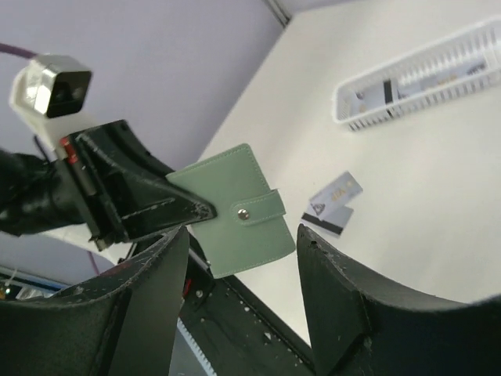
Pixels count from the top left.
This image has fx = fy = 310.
After a 5 inches push forward along its pointing axis, is the end effector still shy of the sage-green card holder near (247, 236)?
No
